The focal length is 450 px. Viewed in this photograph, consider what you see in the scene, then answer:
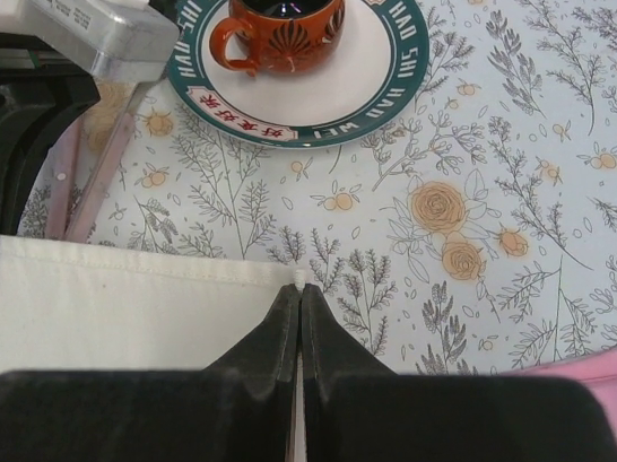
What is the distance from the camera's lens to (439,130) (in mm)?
334

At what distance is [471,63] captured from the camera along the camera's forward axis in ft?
1.178

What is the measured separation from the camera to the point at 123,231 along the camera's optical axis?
0.294 m

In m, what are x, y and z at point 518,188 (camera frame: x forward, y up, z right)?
(0.318, 0.031, 0.150)

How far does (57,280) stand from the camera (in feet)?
0.760

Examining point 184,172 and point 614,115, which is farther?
point 614,115

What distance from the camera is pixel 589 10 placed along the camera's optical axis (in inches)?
15.22

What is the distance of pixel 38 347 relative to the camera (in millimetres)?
240

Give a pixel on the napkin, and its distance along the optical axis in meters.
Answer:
(114, 304), 0.224 meters

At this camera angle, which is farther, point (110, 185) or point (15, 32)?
point (110, 185)

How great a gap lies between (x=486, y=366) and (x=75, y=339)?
239 millimetres

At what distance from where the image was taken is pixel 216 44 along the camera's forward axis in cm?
28.3

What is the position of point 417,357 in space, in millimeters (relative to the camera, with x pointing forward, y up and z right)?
(271, -78, 67)

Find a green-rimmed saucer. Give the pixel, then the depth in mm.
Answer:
(396, 49), 346 mm

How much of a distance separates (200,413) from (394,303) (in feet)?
0.858

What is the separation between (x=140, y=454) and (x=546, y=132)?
0.373 metres

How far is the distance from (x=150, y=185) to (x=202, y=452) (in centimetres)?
30.0

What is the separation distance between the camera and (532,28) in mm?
376

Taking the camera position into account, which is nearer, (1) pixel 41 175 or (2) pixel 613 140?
(1) pixel 41 175
